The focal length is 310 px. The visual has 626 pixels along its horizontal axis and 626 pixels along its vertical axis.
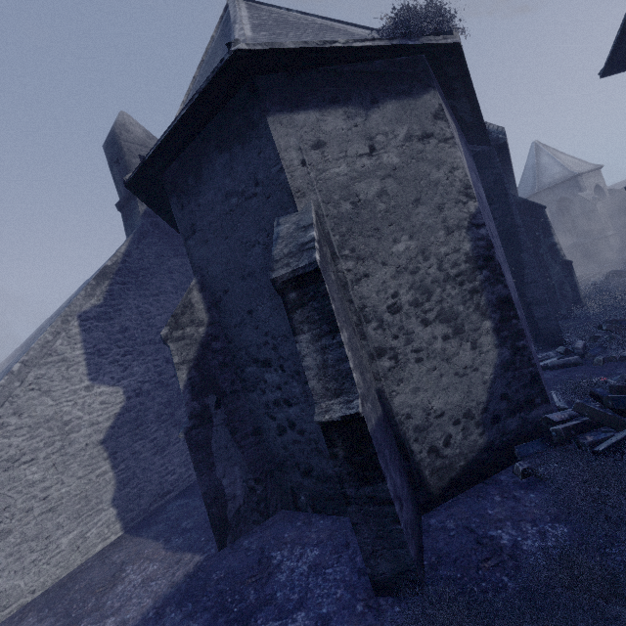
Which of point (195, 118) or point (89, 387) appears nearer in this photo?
point (195, 118)

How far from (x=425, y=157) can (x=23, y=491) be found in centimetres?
1030

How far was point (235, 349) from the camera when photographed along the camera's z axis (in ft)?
20.6

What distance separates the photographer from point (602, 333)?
9156mm

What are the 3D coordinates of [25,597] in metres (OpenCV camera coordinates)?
(-5.60, 5.54, 6.10)

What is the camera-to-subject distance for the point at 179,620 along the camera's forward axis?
4.41m

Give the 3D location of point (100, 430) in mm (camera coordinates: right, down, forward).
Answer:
(-5350, 2964, 7871)

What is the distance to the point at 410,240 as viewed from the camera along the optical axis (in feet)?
17.4

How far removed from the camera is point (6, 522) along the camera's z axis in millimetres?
6168

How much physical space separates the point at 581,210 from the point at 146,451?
109 ft

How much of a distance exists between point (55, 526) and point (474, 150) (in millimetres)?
15445

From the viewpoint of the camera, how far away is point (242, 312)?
5.99m

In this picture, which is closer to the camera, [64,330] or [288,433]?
[288,433]

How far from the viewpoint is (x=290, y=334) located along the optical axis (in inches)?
213

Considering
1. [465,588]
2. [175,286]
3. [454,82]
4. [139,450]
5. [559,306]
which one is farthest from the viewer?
[559,306]

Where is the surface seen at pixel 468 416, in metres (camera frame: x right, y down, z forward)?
(2.57, 1.71, 5.19)

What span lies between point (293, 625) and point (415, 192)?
21.0 ft

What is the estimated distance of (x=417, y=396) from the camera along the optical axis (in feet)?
16.5

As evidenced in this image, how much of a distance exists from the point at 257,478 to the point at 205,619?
2152 millimetres

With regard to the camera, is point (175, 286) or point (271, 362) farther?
point (175, 286)

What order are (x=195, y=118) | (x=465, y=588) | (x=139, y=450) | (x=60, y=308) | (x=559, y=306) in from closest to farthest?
(x=465, y=588) < (x=195, y=118) < (x=139, y=450) < (x=559, y=306) < (x=60, y=308)

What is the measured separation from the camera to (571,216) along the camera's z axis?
2577 centimetres

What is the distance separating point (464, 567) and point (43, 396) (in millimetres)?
8757
